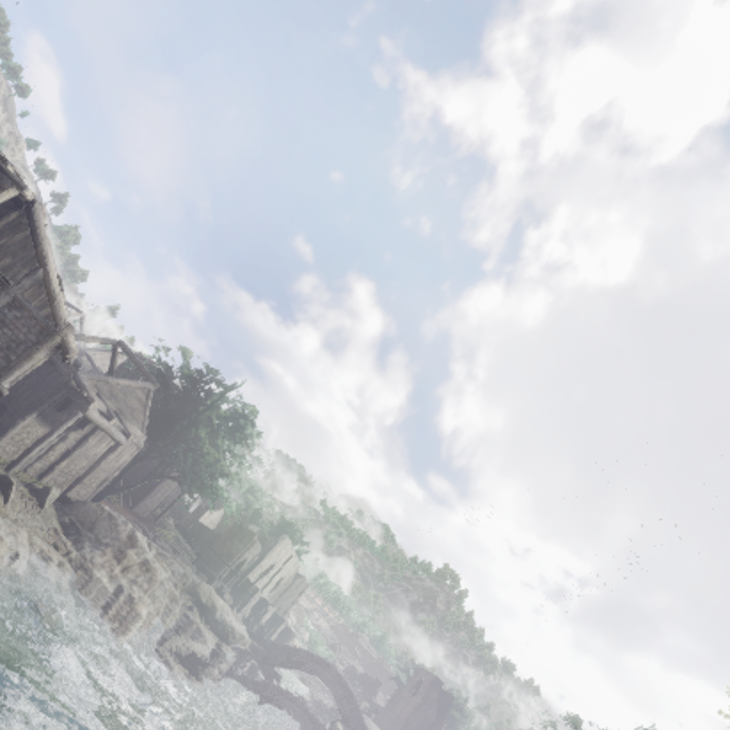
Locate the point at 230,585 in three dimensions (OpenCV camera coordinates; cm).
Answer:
(-1430, 2430, 6485)

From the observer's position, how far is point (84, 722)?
67.6 feet

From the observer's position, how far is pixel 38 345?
25057 millimetres

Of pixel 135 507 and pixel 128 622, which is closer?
pixel 128 622

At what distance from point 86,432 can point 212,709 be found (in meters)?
18.2

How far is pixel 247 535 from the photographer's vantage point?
61364mm

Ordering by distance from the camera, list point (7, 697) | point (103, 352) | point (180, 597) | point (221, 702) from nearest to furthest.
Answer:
point (7, 697) → point (221, 702) → point (180, 597) → point (103, 352)

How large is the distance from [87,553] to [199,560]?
30355 mm

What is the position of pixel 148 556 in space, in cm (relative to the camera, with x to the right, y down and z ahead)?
(-1176, 1072, 3339)

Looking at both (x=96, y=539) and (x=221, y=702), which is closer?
(x=96, y=539)

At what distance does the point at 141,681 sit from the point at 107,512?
917 centimetres

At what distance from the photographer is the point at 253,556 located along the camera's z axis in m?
65.8

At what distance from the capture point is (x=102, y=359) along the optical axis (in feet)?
211

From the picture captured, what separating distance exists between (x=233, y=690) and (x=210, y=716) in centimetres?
635

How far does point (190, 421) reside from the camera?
152ft

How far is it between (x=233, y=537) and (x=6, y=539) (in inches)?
1555

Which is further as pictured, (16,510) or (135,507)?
(135,507)

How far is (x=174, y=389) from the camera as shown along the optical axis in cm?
5761

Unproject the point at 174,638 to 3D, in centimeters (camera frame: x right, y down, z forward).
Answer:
(-1213, 1800, 3916)

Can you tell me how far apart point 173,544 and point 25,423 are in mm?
28838

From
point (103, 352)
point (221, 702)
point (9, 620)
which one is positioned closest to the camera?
point (9, 620)

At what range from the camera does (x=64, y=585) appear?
28.8 metres

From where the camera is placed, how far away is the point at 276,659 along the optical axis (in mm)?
57459
